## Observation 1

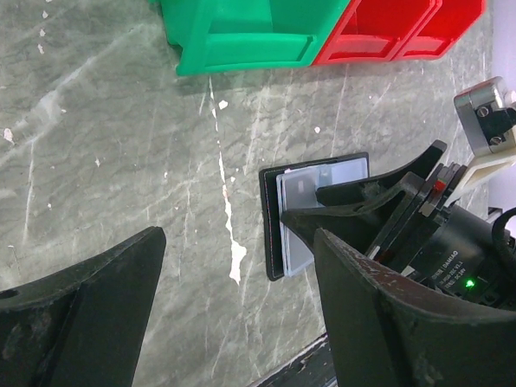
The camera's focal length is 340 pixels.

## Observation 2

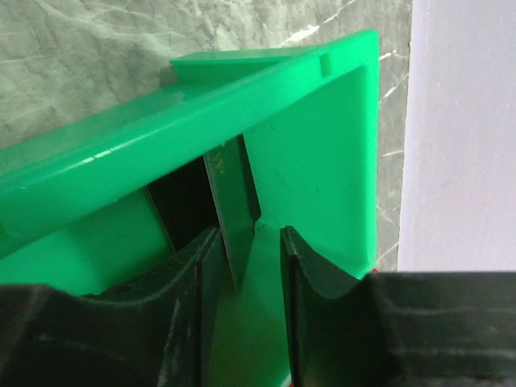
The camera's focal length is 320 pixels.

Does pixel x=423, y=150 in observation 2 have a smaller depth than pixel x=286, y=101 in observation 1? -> nope
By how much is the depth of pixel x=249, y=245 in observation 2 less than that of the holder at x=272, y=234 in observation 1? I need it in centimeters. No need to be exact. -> 11
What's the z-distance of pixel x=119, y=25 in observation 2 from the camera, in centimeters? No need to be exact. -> 12
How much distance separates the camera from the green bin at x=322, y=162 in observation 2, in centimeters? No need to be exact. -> 15
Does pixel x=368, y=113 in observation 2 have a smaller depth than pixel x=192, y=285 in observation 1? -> yep
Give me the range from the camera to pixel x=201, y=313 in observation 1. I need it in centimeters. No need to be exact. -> 27
